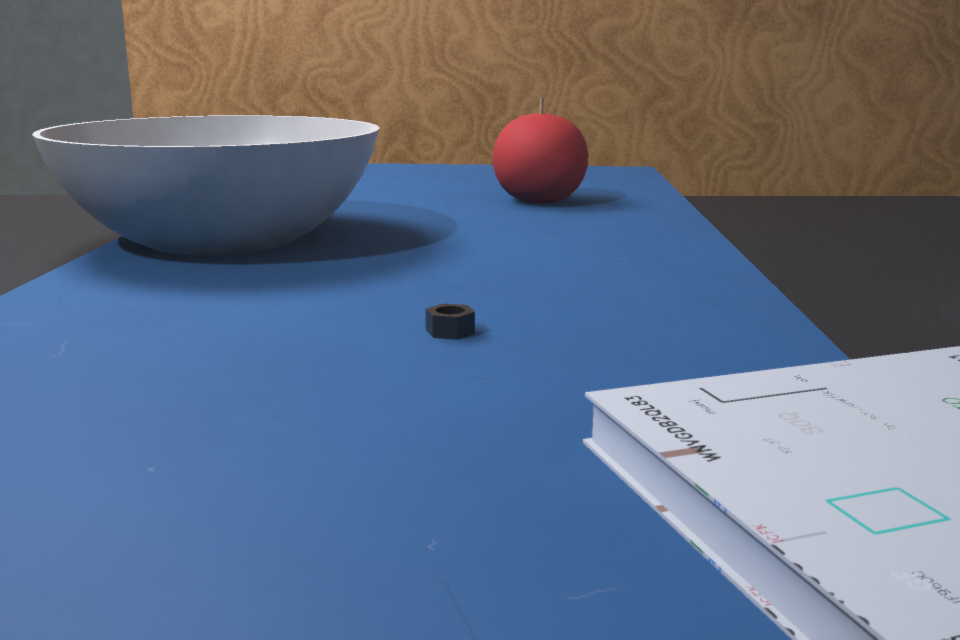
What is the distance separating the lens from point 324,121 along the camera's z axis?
537 millimetres

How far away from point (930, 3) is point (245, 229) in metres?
0.833

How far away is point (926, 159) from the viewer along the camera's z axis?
100.7 centimetres

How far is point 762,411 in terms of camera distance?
0.755 feet

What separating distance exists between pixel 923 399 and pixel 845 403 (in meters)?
0.022

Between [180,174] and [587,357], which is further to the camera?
[180,174]

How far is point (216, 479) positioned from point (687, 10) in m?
0.859

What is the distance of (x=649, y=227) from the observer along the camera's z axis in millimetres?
529

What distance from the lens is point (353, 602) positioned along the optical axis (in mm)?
176

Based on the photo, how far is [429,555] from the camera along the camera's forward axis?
0.192m

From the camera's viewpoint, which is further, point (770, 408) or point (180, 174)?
point (180, 174)

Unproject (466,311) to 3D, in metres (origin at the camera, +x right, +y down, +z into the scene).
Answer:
(-0.005, -0.003, 0.334)

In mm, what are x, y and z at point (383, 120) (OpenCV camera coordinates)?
(-102, -211, 977)

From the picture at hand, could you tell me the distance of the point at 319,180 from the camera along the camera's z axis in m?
0.433

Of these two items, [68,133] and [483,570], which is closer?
[483,570]

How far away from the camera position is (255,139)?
55.1cm

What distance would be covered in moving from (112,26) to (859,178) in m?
3.438
